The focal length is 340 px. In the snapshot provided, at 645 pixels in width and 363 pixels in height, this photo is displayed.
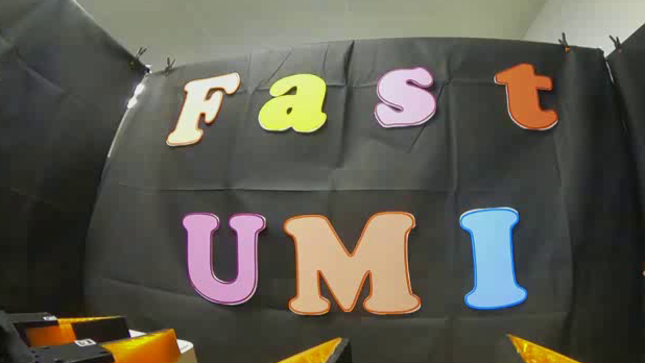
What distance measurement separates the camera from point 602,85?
0.845 meters

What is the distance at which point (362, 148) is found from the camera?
96.0 cm

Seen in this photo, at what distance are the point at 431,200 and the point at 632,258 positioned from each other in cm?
60.9

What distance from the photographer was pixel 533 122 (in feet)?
2.830

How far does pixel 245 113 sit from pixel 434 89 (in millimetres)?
617

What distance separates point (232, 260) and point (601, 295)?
1.013m

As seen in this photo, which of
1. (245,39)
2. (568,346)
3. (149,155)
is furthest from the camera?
(245,39)

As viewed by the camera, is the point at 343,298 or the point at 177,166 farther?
the point at 177,166

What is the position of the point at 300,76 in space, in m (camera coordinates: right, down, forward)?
(-0.095, -0.409, 1.146)

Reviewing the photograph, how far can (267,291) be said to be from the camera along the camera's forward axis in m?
0.865

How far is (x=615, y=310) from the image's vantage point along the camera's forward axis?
585 mm

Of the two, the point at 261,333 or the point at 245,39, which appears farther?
the point at 245,39

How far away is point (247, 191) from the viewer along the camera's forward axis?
0.996 meters

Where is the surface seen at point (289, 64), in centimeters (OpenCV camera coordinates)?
(-14.3, -48.5, 120.1)

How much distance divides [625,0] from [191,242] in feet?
6.389

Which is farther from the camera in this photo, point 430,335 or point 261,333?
point 261,333

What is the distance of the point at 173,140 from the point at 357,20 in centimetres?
177.2

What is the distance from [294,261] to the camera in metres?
0.877

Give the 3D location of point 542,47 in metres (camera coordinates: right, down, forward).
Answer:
(0.742, -0.592, 0.980)

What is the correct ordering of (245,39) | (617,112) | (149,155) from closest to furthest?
(617,112) → (149,155) → (245,39)

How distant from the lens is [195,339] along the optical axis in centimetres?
87.1

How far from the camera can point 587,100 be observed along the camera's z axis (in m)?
0.831

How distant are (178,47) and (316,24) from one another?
115.0cm
